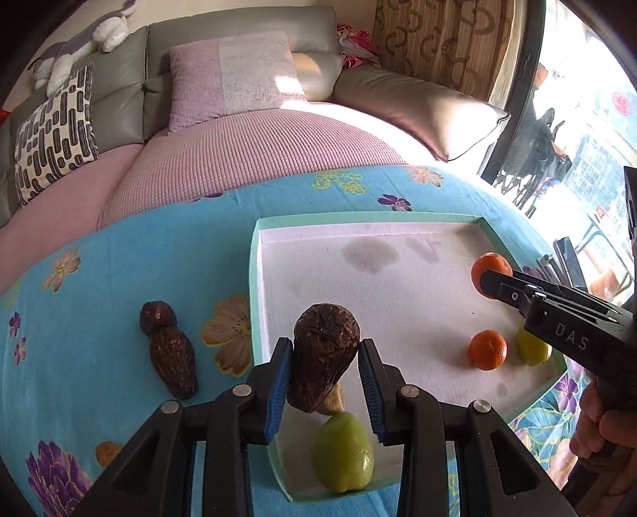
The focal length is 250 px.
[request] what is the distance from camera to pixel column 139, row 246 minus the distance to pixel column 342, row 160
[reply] -16.7 centimetres.
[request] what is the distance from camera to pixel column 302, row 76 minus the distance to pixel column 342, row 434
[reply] 49.8 centimetres.
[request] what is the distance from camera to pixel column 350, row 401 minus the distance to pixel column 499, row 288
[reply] 2.5 centimetres.
